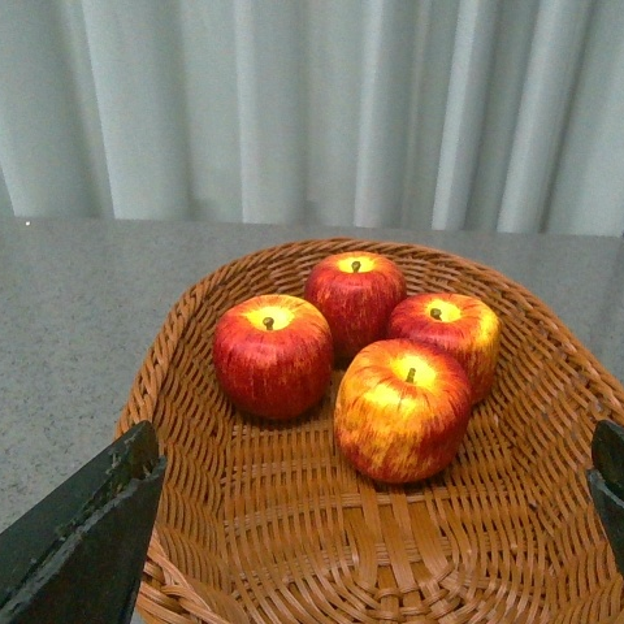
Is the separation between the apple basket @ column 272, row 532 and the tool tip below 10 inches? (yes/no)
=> Yes.
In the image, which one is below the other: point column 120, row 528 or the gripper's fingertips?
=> Point column 120, row 528.
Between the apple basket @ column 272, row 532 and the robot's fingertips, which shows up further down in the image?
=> The apple basket @ column 272, row 532.
